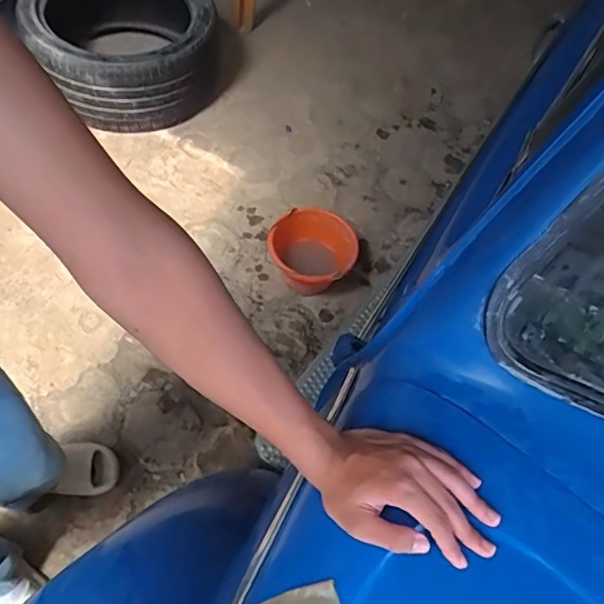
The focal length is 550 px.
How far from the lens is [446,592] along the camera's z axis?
1.589 feet

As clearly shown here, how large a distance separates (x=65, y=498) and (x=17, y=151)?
115.5 centimetres

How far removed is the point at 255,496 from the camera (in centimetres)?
91.6

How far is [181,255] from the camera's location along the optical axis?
0.365 m

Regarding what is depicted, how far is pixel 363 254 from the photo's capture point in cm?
163.0

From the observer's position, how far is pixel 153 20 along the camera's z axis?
6.122 ft

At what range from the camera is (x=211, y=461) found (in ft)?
4.314

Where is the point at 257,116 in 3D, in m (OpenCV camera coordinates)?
(-0.156, -0.649, 1.912)

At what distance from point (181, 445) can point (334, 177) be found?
98.4 cm

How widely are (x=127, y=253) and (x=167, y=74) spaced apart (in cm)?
153.2

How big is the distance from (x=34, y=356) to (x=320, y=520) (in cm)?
109.8

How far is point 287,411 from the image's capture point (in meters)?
0.453

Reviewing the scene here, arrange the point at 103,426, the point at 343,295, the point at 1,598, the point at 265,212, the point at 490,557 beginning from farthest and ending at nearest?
the point at 265,212 > the point at 343,295 > the point at 103,426 > the point at 1,598 > the point at 490,557

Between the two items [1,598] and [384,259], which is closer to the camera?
[1,598]

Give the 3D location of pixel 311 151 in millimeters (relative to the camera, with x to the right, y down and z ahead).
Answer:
(32, -512, 1862)

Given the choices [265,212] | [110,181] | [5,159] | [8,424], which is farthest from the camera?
[265,212]

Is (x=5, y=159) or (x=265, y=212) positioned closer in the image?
(x=5, y=159)

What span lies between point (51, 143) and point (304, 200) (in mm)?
1487

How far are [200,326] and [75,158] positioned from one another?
141mm

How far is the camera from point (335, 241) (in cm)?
158.0

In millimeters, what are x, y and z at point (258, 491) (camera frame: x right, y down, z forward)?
(-75, 326, 942)

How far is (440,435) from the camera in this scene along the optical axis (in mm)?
521

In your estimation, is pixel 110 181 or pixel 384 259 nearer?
pixel 110 181
